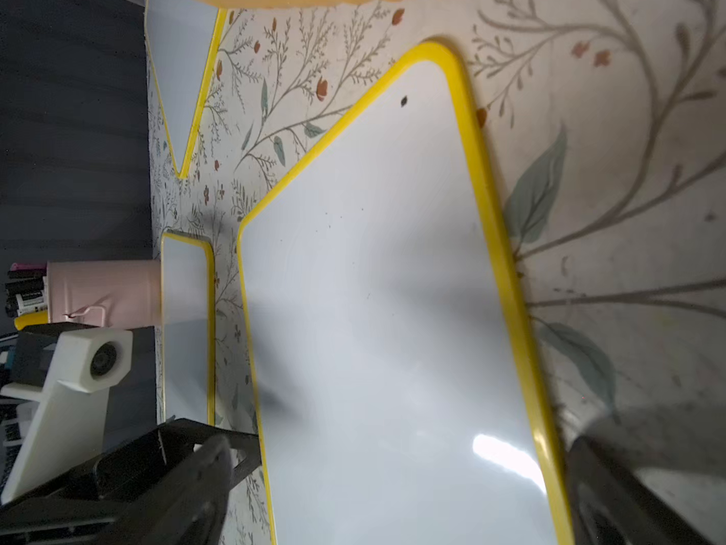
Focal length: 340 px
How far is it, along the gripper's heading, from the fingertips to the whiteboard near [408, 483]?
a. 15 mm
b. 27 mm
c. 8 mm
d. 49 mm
b
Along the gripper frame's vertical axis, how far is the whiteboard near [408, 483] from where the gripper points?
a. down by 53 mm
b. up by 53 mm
a
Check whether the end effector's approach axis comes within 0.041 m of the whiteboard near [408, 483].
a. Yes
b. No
b
